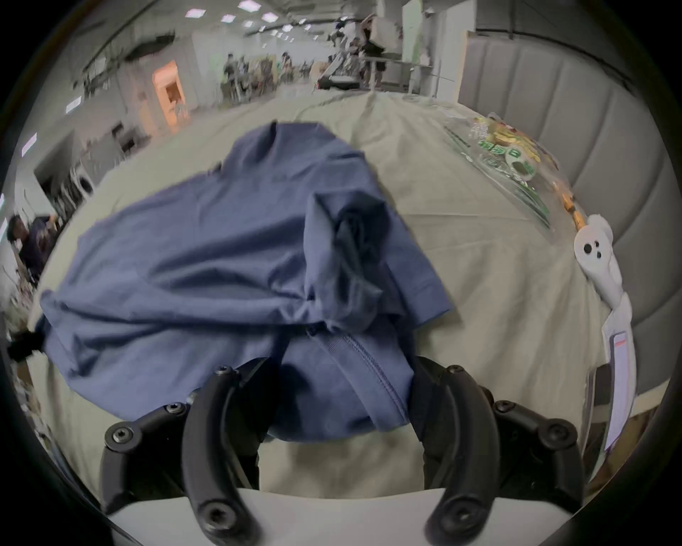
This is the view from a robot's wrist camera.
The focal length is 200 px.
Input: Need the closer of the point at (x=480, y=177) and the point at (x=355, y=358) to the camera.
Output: Pretty sure it's the point at (x=355, y=358).
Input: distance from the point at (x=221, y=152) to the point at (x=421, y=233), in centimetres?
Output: That's roughly 30 centimetres.
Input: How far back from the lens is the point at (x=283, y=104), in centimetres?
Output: 37 centimetres.
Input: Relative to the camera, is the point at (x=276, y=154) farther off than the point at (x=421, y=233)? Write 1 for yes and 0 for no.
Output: 1
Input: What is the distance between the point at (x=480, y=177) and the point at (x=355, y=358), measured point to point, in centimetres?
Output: Looks like 26 centimetres.
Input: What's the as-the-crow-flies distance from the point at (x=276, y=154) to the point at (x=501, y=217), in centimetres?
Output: Close to 26 centimetres.
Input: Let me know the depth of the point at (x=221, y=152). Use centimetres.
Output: 24 centimetres.
